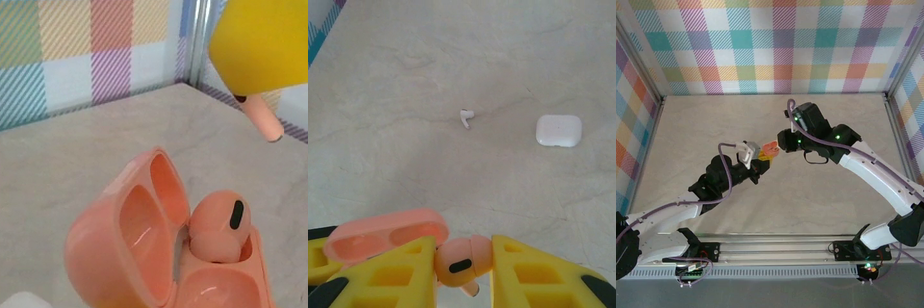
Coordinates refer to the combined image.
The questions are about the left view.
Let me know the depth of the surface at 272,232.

18.5in

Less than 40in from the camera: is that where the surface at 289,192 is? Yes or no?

Yes

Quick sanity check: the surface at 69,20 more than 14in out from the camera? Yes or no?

Yes

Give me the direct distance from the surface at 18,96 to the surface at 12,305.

14.8in

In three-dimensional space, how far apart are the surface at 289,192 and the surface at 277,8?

19.6in

